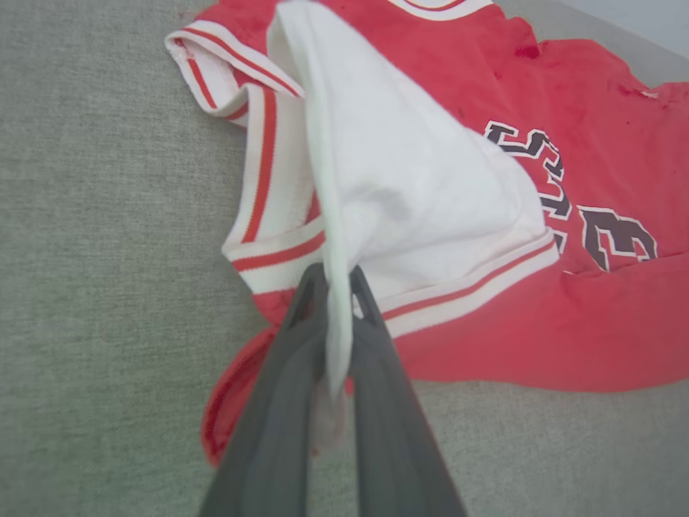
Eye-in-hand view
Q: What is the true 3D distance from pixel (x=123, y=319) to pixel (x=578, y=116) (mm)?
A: Approx. 294 mm
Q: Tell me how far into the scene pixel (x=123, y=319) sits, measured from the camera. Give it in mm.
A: Approx. 124 mm
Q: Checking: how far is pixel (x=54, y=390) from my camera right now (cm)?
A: Approx. 11.3 cm
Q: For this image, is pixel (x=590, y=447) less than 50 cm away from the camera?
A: Yes
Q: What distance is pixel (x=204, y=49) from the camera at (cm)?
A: Approx. 15.7 cm
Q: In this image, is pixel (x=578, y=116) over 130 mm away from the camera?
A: Yes
